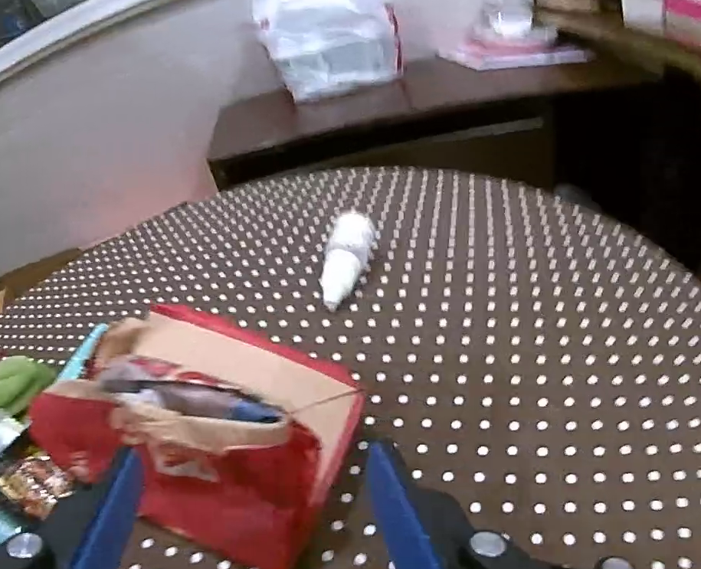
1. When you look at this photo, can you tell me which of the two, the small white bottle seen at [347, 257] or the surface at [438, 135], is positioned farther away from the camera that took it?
the surface at [438, 135]
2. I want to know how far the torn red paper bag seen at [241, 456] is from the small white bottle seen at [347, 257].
143 mm
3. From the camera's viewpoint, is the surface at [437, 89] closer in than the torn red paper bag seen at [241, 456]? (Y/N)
N
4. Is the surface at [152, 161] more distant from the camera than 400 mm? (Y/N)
Y
